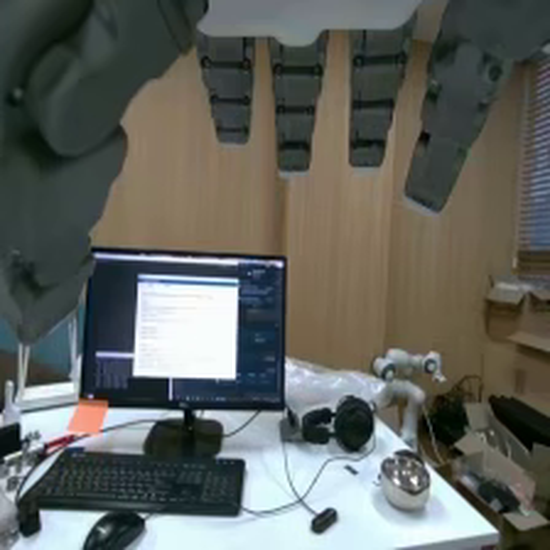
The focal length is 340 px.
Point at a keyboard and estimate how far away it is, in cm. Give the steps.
Pixel: (79, 480)
Edge pixels: (43, 478), (242, 487)
Span in the image = sqrt((242 - 43)^2 + (487 - 478)^2) = 199 px
Real span ≈ 43.1 cm
Depth = focal length * real span / span in the image = 340 * 43.1 / 199 = 73.6 cm
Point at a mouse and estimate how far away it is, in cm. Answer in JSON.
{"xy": [116, 529], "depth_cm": 59.2}
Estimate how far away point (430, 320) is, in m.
2.97
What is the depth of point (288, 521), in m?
0.68
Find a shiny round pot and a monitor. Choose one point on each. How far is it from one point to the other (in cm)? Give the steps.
Shiny round pot: at (406, 482), depth ≈ 73.7 cm
Monitor: at (190, 332), depth ≈ 91.7 cm
Gap across the image ≈ 56.9 cm
Depth gap = 91.7 - 73.7 = 18.0 cm
Distance = sqrt(gap across the image^2 + depth gap^2) = sqrt(56.9^2 + 18.0^2) = 59.7 cm
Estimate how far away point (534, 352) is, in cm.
259.2
